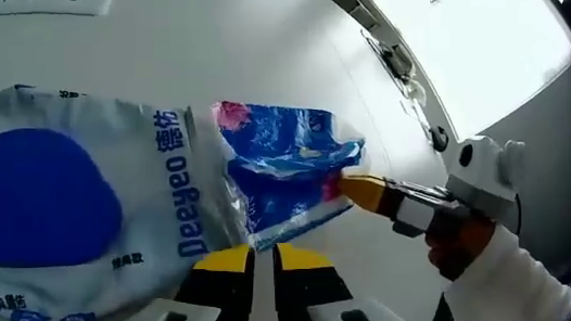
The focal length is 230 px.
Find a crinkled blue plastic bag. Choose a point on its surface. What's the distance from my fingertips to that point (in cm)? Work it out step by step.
Where the fingertips would meet: at (259, 233), depth ≈ 12.4 cm
Crinkled blue plastic bag: at (287, 153), depth ≈ 17.5 cm
Forward = object depth - fingertip depth = 17.5 - 12.4 = 5.1 cm
Right of the fingertips ≈ 2.0 cm
Down from the fingertips ≈ -4.4 cm
Distance = √(forward² + right² + down²) = √(5.1² + 2.0² + (-4.4)²) = 7.0 cm
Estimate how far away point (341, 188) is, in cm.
19.5
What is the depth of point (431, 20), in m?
1.427
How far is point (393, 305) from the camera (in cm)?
21.9
